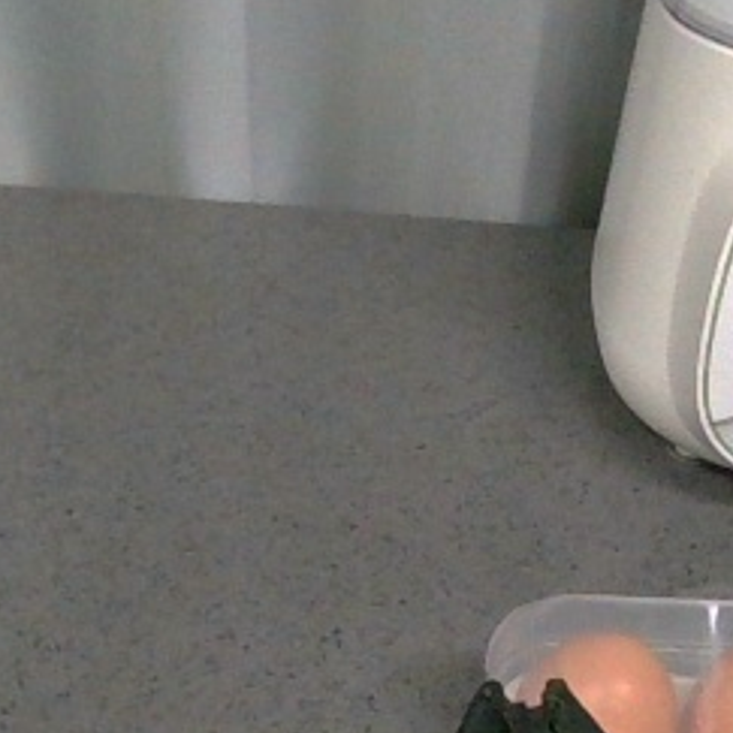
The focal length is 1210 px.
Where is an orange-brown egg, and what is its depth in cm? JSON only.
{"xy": [622, 683], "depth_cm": 29.8}
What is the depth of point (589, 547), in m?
0.432
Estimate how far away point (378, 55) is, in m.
0.632
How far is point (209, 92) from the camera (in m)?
0.645
